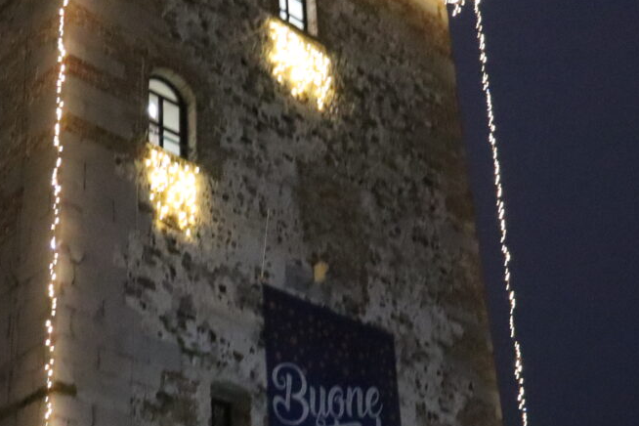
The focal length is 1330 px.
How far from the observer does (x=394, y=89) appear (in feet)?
50.9

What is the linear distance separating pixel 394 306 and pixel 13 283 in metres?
4.32

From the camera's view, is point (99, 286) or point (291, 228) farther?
point (291, 228)

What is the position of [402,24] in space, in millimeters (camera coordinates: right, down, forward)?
(982, -2252, 16277)

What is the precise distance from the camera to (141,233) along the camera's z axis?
450 inches

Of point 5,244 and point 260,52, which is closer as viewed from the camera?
point 5,244

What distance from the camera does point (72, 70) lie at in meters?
11.7

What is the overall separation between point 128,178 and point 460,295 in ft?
15.4

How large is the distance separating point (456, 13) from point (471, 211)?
338 centimetres

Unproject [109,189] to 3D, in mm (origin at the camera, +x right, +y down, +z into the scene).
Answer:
(-1804, -208, 11377)

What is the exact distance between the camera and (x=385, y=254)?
45.8 feet

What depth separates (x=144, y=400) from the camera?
10.7 metres

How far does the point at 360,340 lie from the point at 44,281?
3.57 meters

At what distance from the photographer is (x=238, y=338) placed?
38.7 feet

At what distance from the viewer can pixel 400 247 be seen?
14.2m

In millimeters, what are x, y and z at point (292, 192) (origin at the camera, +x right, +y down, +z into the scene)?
(-268, -195, 13185)

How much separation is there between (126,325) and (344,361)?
258 centimetres

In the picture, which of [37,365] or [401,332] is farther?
[401,332]

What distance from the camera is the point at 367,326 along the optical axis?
13142 millimetres

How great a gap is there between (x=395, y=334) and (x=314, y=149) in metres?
2.08

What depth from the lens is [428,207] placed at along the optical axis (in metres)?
15.0
